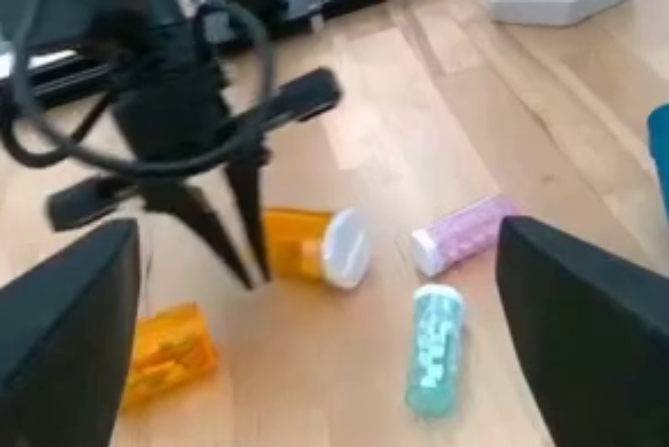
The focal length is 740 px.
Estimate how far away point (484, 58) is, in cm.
61.3
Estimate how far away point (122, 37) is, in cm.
36.2
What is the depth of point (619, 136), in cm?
48.8
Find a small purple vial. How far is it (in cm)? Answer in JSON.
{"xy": [461, 237], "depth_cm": 43.1}
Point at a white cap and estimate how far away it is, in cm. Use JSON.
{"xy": [344, 241], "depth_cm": 43.9}
